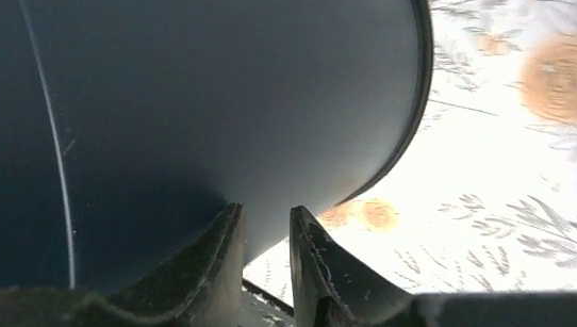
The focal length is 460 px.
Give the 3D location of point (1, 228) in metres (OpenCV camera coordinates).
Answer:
(-0.055, 0.013, 0.086)

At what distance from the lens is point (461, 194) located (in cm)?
29.4

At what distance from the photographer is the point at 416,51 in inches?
8.59

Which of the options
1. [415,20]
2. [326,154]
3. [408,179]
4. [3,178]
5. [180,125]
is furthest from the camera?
[408,179]

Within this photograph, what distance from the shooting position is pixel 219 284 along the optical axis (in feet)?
0.304

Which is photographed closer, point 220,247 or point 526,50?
point 220,247

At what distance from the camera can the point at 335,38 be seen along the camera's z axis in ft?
0.545

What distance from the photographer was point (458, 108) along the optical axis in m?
0.281

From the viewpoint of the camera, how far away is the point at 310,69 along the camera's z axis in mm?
154

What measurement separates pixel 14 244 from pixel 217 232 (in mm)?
44

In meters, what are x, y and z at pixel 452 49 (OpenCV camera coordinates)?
(0.096, -0.067, 0.273)

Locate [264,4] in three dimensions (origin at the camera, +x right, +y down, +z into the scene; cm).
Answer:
(-0.7, -4.8, 13.8)

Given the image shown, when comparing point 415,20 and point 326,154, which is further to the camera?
point 415,20

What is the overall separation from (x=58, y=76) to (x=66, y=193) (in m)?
0.024

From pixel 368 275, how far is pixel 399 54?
0.140 m

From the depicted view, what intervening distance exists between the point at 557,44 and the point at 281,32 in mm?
177

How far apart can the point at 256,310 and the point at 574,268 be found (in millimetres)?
257

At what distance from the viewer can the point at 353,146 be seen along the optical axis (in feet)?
0.619

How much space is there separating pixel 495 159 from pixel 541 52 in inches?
2.53

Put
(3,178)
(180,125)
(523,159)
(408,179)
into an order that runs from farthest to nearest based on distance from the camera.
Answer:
(408,179) → (523,159) → (180,125) → (3,178)

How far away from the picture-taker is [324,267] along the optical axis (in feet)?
0.299

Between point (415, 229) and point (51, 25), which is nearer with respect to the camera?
point (51, 25)

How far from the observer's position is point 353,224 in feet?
1.121
